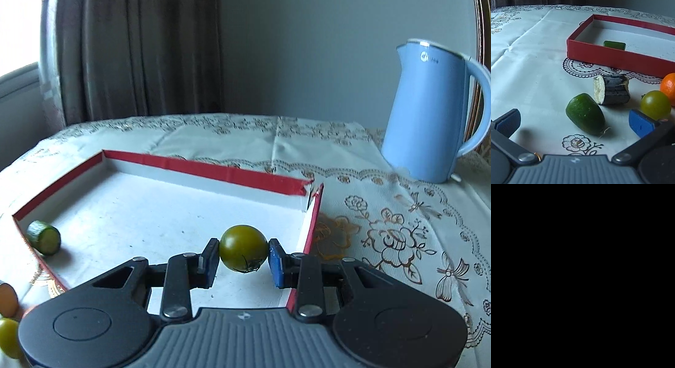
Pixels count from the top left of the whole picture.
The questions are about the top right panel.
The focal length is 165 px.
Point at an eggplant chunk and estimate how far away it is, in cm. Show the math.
Pixel: (612, 89)
Endpoints: (610, 75), (612, 105)
Apparent size = sqrt((612 - 610)**2 + (105 - 75)**2) = 30 px
True size ~ 3.4 cm
Distance = focal length * true size / apparent size = 165 * 3.4 / 30 = 18.7 cm
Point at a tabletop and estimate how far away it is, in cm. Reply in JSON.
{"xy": [492, 63], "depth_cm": 25.8}
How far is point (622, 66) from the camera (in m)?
0.248
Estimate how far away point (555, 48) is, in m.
0.307
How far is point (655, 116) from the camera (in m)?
0.152
